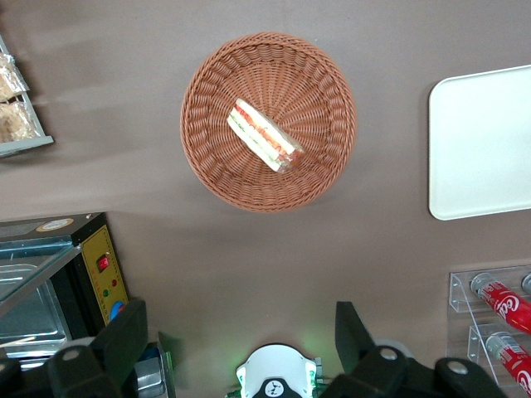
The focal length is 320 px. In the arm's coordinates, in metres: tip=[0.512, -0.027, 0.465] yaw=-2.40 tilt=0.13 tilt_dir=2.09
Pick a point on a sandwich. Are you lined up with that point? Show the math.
Sandwich: at (264, 135)
Where the gripper would land: (266, 160)
Error right in the picture: about -0.001 m
Error up in the picture: about 0.055 m
Picture right, in the arm's axes = (cos(yaw), sin(yaw)) = (cos(-2.40), sin(-2.40)) = (-0.737, -0.675)
Picture up, in the arm's axes = (-sin(yaw), cos(yaw)) = (0.675, -0.737)
Move = error right * picture right + error up * picture up = -0.001 * (-0.737, -0.675) + 0.055 * (0.675, -0.737) = (0.038, -0.040) m
Target = tip + move = (0.512, -0.027) + (0.038, -0.040) = (0.550, -0.067) m
Length of the move = sqrt(0.038^2 + (-0.040)^2) = 0.055 m
Lined up (within 0.02 m)? 0.055 >= 0.02, so no
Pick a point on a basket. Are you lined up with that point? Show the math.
Basket: at (207, 157)
Where the gripper would land: (266, 160)
Error right in the picture: about -0.107 m
Error up in the picture: about 0.009 m
Picture right, in the arm's axes = (cos(yaw), sin(yaw)) = (cos(-2.40), sin(-2.40)) = (-0.737, -0.675)
Picture up, in the arm's axes = (-sin(yaw), cos(yaw)) = (0.675, -0.737)
Move = error right * picture right + error up * picture up = -0.107 * (-0.737, -0.675) + 0.009 * (0.675, -0.737) = (0.085, 0.066) m
Target = tip + move = (0.512, -0.027) + (0.085, 0.066) = (0.597, 0.039) m
Length of the move = sqrt(0.085^2 + 0.066^2) = 0.108 m
Lined up (within 0.02 m)? 0.108 >= 0.02, so no
